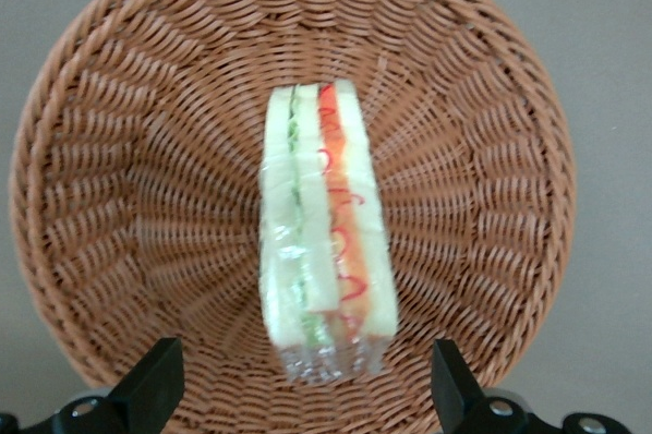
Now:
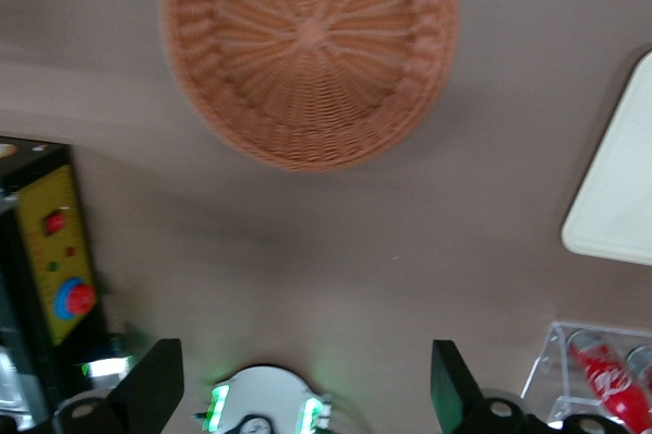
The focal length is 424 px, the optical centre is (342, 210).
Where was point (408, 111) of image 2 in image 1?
hidden
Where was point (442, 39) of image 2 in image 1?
[529, 299]
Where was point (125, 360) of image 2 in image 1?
out of view
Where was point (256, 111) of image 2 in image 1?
[165, 315]
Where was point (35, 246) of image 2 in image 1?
out of view
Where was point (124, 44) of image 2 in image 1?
out of view
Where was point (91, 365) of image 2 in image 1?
out of view
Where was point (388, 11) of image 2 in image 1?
[440, 220]
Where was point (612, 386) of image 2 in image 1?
out of view
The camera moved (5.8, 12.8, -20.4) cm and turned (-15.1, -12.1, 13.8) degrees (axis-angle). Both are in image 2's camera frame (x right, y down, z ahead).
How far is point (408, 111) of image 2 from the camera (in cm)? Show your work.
Match in image 1: hidden, so can't triangulate
Depth ~ 45.7 cm
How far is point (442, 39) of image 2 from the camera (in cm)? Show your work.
Match in image 1: (529, 299)
Lens distortion: small
Without the rotation = (529, 299) rotated by (15.1, 12.1, -13.8) degrees = (651, 126)
Shift in x = 651 - 442 = 209 px
Pixels from centre = 651 - 342 = 309 px
Depth = (focal length * move right - pixels from centre * move ahead) / shift = (424 * 5.8 - 309 * (-20.4)) / 209 = (2459.2 - (-6303.6)) / 209 = 8762.8 / 209 = 41.9 cm
